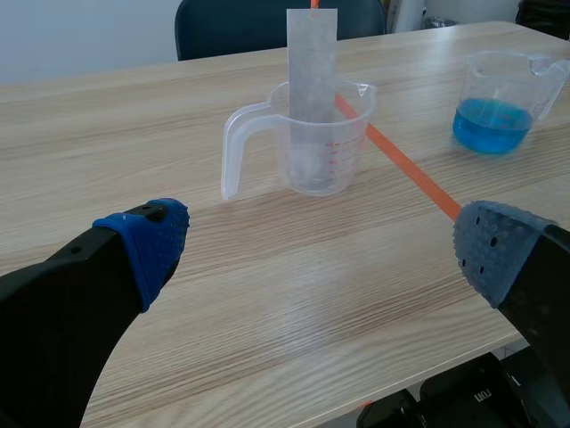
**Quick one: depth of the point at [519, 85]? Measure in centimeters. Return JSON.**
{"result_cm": 34.8}

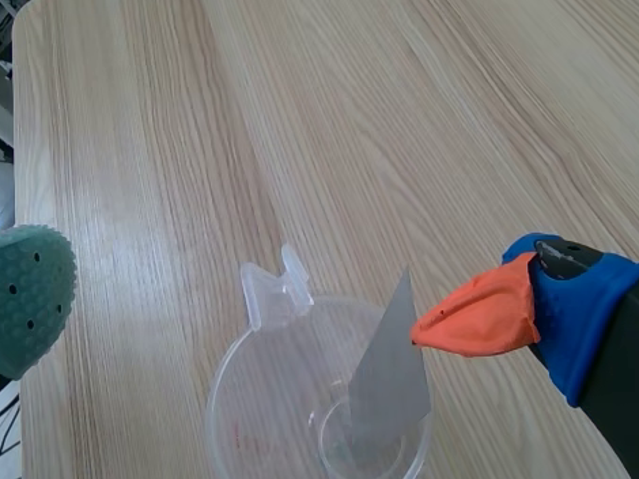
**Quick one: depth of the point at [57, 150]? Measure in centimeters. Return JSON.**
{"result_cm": 45.9}

